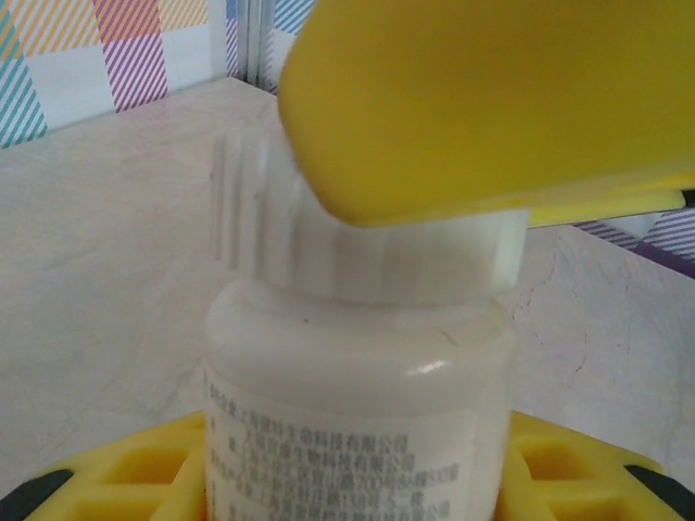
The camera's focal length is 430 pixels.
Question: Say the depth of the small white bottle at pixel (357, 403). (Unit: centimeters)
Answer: 4.8

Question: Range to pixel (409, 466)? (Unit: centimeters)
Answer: 4.9

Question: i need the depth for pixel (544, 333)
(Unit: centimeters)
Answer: 38.3

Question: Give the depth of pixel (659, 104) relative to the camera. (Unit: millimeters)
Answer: 26

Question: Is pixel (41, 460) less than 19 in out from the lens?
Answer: Yes.

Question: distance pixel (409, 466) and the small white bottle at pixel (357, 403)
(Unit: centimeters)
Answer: 1.0

